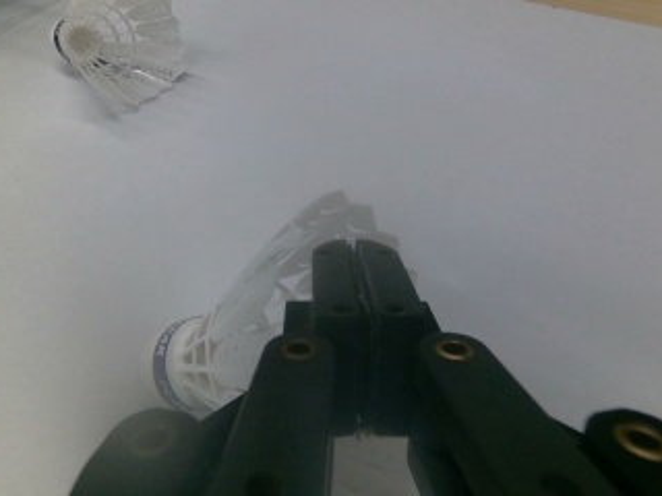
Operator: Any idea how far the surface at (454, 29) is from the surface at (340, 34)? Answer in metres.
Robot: About 0.071 metres.
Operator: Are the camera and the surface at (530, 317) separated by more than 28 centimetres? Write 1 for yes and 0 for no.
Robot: 0
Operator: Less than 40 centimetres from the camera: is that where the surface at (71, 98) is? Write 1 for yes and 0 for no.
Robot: 1
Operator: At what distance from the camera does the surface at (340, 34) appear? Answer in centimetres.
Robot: 28.3 centimetres or so.
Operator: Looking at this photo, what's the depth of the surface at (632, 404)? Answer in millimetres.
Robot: Roughly 137 millimetres.
